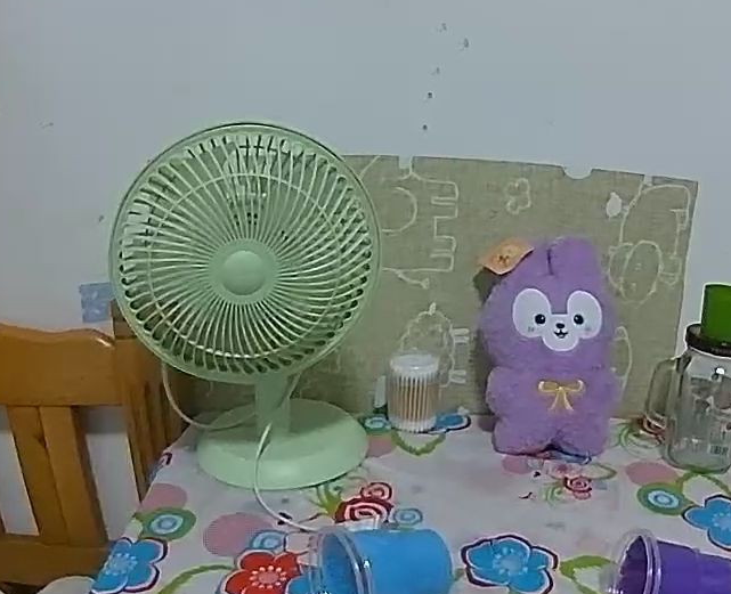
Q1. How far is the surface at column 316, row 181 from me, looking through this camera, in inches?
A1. 21 in.

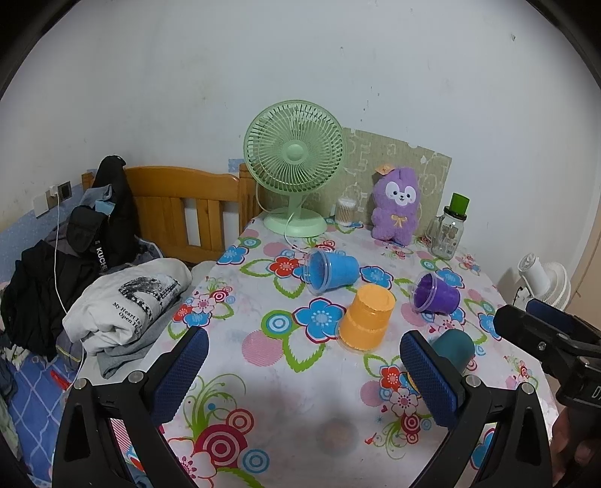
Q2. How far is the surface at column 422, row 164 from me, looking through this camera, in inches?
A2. 23 in.

